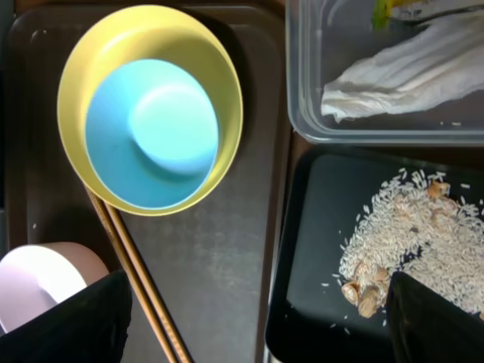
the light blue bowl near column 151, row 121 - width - 11.5 cm.
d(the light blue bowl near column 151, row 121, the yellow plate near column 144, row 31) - 8.0 cm.
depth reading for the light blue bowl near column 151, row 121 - 30.9 cm.
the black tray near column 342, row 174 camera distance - 27.9 cm.
